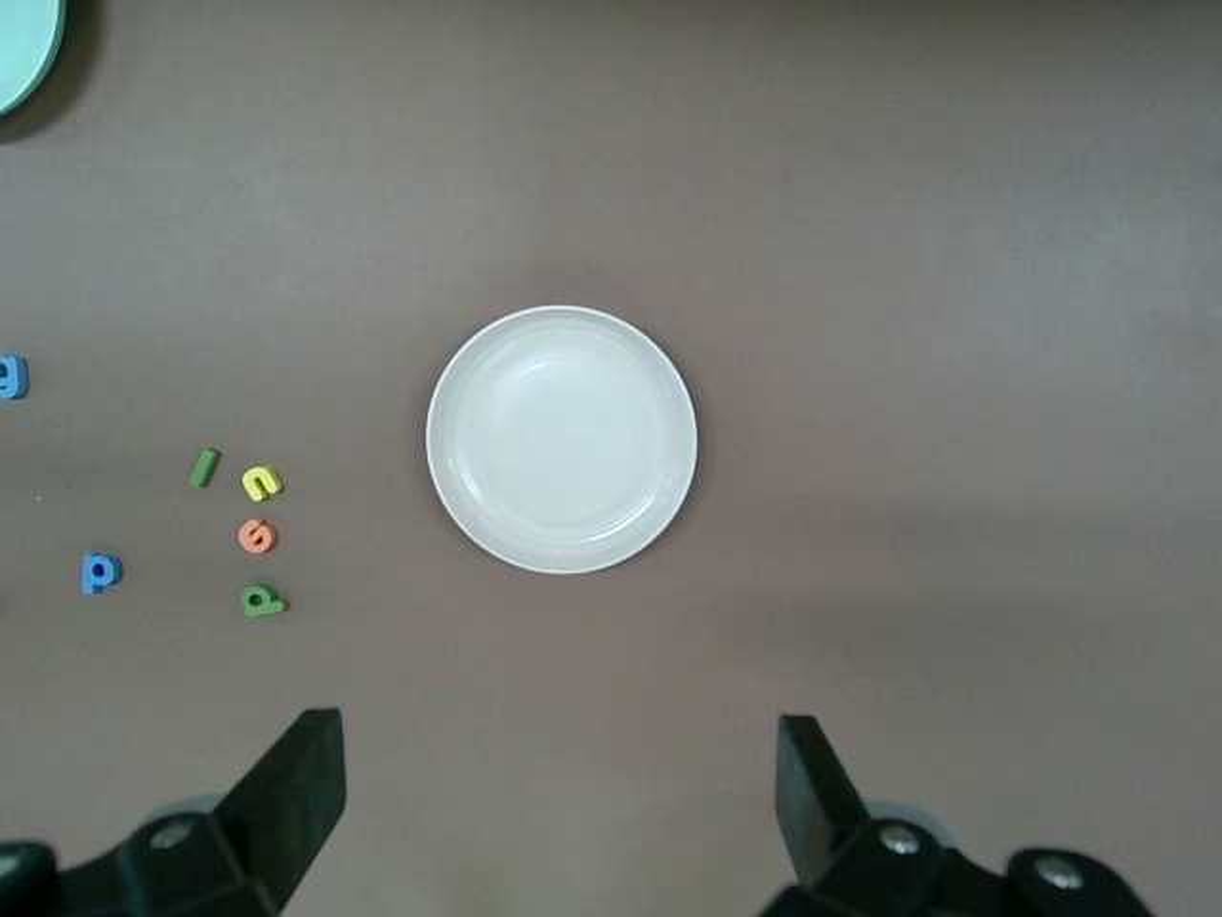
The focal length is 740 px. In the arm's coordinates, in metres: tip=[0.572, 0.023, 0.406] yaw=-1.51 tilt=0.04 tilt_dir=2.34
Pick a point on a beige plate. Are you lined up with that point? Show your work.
Beige plate: pixel (564, 440)
Spot straight below the gripper: (612, 464)
Error right in the picture ≈ -0.036 m
Error up in the picture ≈ 0.019 m
Picture right, in the arm's axes = (cos(yaw), sin(yaw)) = (cos(-1.51), sin(-1.51)) = (0.061, -0.998)
Picture up, in the arm's axes = (-sin(yaw), cos(yaw)) = (0.998, 0.061)
Move = error right × picture right + error up × picture up = -0.036 × (0.061, -0.998) + 0.019 × (0.998, 0.061) = (0.017, 0.037) m
New position = tip + move = (0.572, 0.023) + (0.017, 0.037) = (0.589, 0.060) m
Distance to move = √(0.017² + 0.037²) = 0.041 m
Lined up (within 0.02 m)? 0.041 ≥ 0.02, so no
